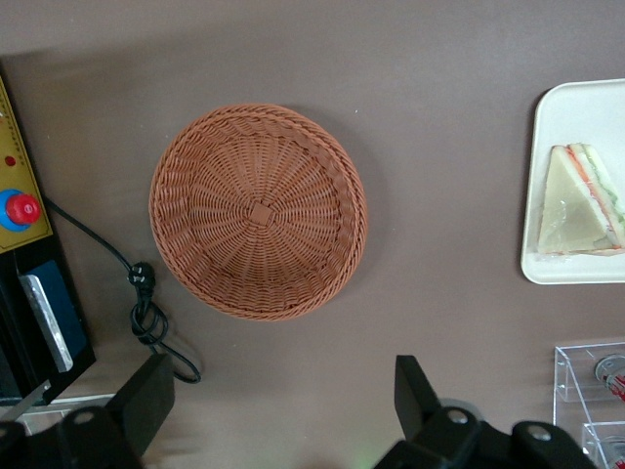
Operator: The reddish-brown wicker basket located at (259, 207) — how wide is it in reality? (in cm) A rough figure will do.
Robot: 29
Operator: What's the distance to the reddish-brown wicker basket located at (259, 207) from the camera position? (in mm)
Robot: 529
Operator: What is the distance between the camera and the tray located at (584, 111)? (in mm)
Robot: 470
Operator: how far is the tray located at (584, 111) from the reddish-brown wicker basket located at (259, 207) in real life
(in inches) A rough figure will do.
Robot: 17
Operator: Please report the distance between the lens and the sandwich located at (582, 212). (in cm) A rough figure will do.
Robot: 45
